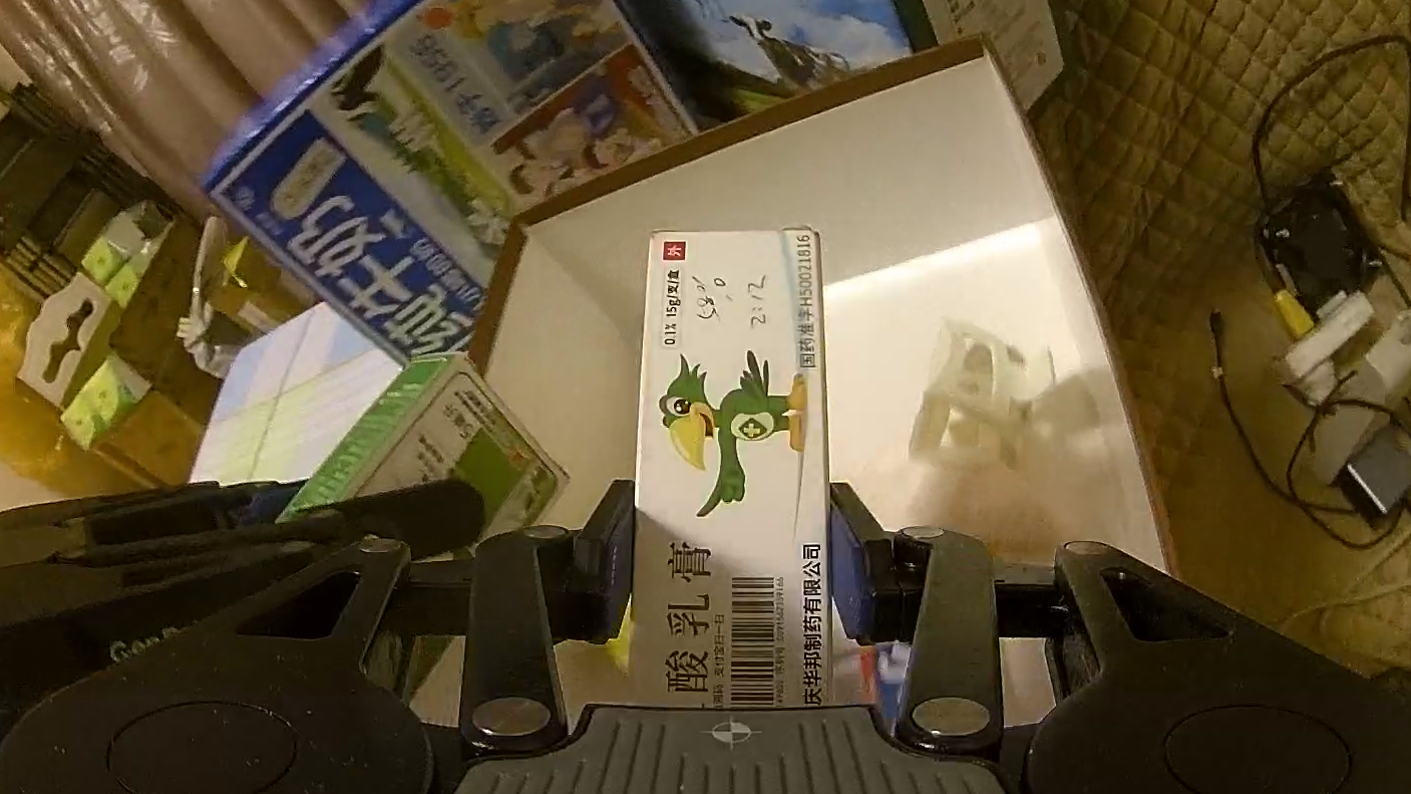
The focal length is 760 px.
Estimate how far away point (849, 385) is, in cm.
36.3
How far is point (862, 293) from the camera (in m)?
0.393
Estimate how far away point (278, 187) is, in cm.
40.5
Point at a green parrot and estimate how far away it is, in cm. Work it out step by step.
Location: (745, 416)
Edges: (673, 444), (805, 392)
Size in the image = √((805 - 673)² + (444 - 392)²) = 142 px
Physical size ≈ 2.6 cm
Depth = focal length · physical size / size in the image = 760 · 2.6 / 142 = 13.9 cm
